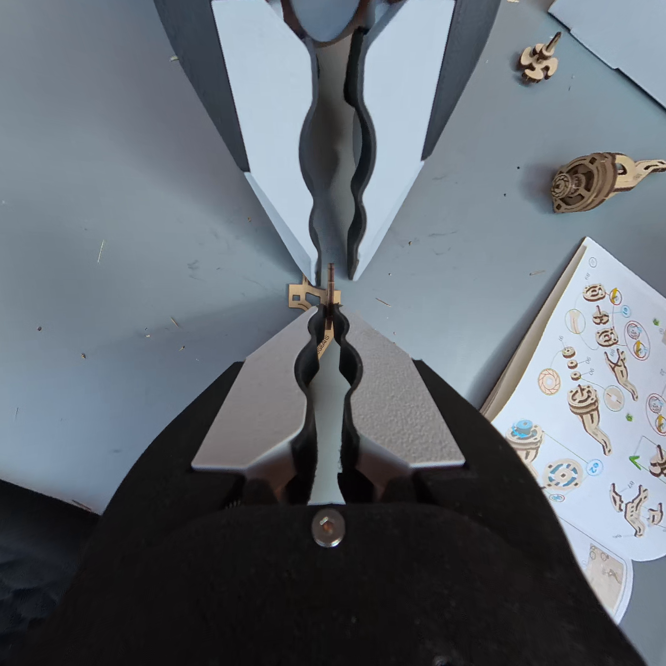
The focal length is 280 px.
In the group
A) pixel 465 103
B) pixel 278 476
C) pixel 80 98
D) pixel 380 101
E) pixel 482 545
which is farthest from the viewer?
pixel 465 103

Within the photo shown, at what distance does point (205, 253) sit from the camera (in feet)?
0.50

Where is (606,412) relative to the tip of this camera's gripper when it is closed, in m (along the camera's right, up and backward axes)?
(0.160, -0.059, -0.009)

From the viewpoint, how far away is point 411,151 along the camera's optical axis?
103mm

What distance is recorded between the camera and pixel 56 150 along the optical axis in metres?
0.14

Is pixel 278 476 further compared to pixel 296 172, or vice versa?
pixel 296 172

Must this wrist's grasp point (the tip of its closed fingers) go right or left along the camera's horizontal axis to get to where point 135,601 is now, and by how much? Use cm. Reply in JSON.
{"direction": "left", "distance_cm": 2.8}

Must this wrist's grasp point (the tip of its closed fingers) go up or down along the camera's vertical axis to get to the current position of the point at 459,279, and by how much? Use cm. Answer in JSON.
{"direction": "up", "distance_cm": 1.9}

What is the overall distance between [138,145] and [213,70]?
0.325ft

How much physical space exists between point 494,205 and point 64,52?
24.7cm

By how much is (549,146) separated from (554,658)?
0.23 metres

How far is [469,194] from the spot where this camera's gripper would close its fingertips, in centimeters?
11.1

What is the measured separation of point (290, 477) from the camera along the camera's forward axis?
0.244 ft

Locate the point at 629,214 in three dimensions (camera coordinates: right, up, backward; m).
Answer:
(0.191, 0.076, -0.180)

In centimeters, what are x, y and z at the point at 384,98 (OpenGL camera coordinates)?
(1.7, 7.7, -9.1)

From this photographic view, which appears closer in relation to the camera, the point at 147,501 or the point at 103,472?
the point at 147,501

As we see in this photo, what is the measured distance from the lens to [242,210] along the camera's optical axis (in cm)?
15.4

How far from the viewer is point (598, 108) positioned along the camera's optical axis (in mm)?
178

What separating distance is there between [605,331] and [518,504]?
17.5 centimetres

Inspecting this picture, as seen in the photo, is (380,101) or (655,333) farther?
(655,333)

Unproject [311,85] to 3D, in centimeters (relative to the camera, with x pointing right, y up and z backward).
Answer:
(-0.7, 7.6, -8.6)

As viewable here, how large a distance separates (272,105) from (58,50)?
0.15 m

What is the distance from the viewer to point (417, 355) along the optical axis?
0.544ft

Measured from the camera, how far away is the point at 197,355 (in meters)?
0.15

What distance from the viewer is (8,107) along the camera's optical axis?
14.1 centimetres

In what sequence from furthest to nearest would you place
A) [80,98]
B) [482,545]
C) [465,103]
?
[465,103], [80,98], [482,545]

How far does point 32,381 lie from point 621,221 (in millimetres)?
354
